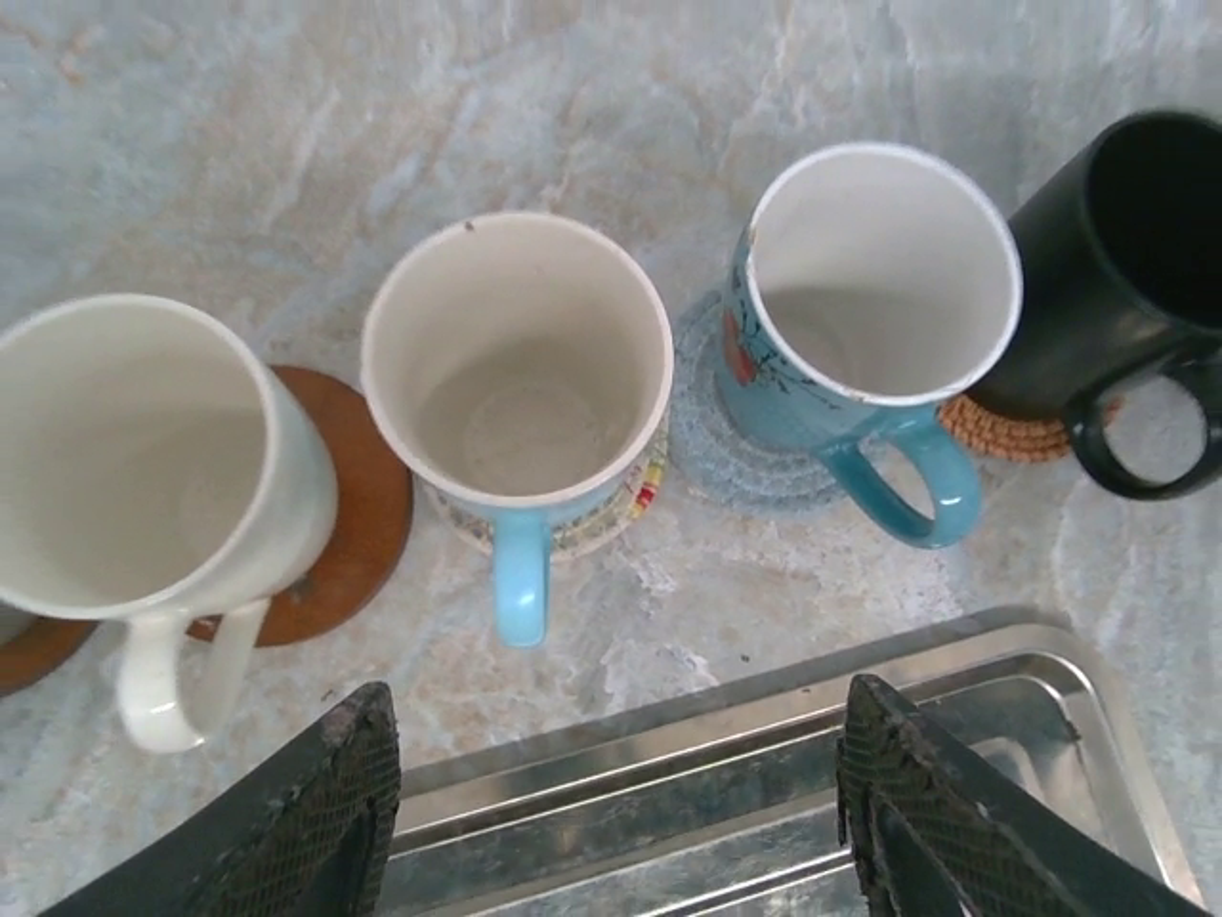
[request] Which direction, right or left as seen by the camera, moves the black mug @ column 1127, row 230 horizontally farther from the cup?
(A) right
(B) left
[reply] (A)
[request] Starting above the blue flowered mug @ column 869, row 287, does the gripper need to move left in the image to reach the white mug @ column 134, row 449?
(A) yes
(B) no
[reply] (A)
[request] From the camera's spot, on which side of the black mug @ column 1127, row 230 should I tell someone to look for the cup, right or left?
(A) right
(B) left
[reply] (B)
